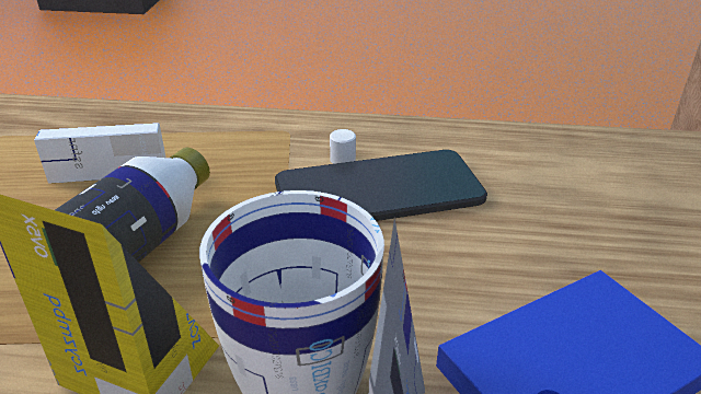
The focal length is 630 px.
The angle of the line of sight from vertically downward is 55°.
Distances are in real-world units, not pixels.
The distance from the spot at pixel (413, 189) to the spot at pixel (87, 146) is 257 millimetres.
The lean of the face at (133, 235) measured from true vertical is 16°.
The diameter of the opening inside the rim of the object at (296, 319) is 77 millimetres.
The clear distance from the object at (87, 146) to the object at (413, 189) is 92 millimetres.
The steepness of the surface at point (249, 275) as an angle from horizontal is 85°.
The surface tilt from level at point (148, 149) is 90°.
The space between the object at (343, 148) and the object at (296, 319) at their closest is 193 millimetres.
